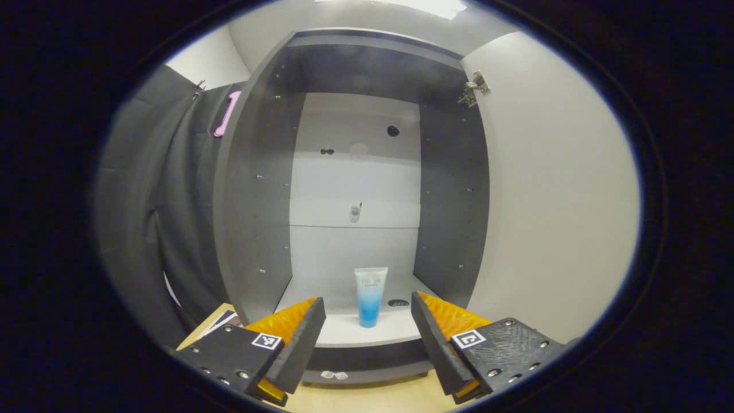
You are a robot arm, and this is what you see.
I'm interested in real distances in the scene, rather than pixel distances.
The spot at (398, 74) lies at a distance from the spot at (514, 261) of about 19.2 inches.
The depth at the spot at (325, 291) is 16.2 inches.
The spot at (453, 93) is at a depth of 12.2 inches.
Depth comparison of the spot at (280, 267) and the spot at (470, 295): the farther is the spot at (280, 267).
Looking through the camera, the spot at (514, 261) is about 7.0 inches away.
